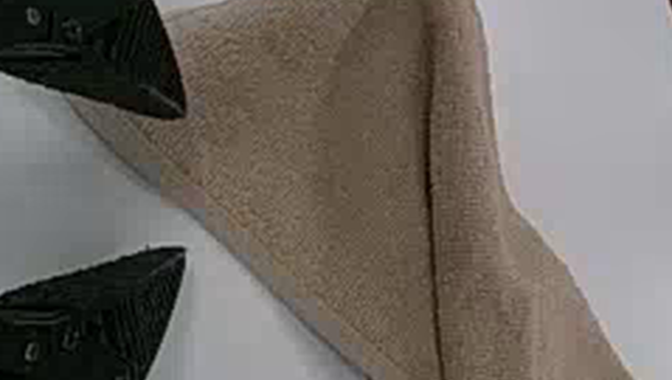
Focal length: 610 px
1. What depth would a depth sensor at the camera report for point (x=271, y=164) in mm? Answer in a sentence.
I'd say 240 millimeters.
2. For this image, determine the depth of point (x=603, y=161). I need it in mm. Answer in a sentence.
The camera is 372 millimeters from point (x=603, y=161).
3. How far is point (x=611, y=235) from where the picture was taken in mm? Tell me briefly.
Roughly 359 millimeters.
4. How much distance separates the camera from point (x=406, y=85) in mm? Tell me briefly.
Somewhere near 261 millimeters.
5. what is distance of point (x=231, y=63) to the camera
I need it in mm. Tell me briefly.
About 235 millimeters.
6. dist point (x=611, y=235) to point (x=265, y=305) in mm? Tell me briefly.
Best guess: 235 millimeters.
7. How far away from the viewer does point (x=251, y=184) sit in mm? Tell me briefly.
Close to 235 millimeters.
